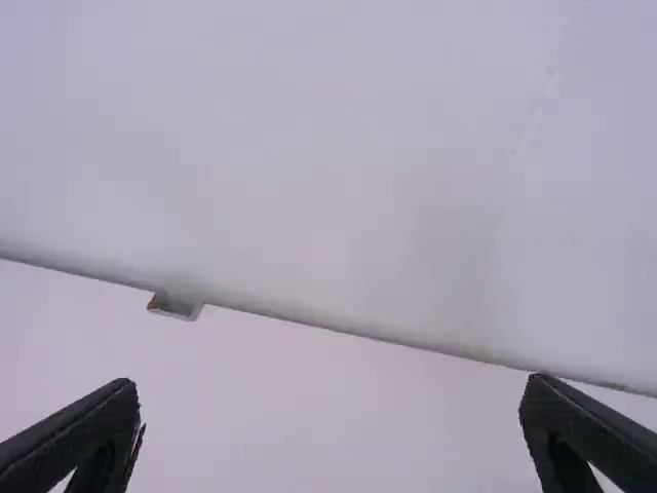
What's the camera's distance to the wall at (329, 154)?
Options: 21.6 cm | 12.4 cm | 37.8 cm
Answer:
37.8 cm
How much is the distance from the point at (263, 75) to the wall at (329, 154)?
Options: 8.9 cm | 4.2 cm
Answer:
8.9 cm
Which object has the greater depth, the point at (263, 75) or the point at (28, 409)?
Options: the point at (28, 409) | the point at (263, 75)
Answer:
the point at (28, 409)
Is the point at (583, 431) nearer to the camera than the point at (14, 333), or the other way round?
Options: the point at (14, 333) | the point at (583, 431)
Answer:
the point at (583, 431)
